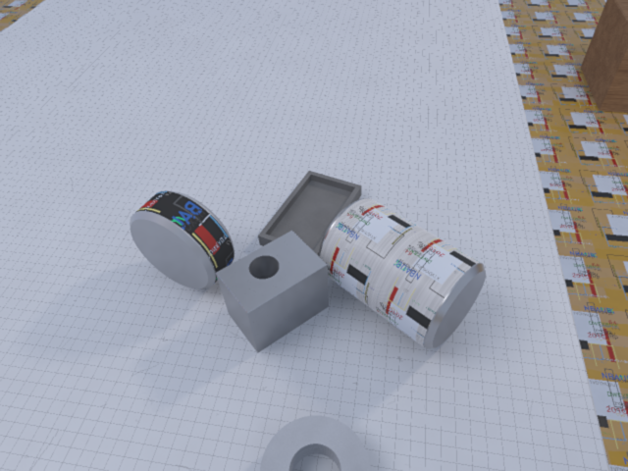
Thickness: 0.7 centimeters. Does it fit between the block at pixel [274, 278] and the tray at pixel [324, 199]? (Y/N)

Y

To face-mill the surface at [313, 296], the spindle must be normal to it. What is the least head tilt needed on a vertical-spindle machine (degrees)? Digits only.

90

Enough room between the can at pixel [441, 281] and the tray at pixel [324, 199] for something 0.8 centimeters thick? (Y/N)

Y

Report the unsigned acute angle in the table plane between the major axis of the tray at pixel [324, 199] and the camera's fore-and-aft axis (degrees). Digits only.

30

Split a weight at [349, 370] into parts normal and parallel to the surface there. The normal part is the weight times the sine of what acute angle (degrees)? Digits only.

90

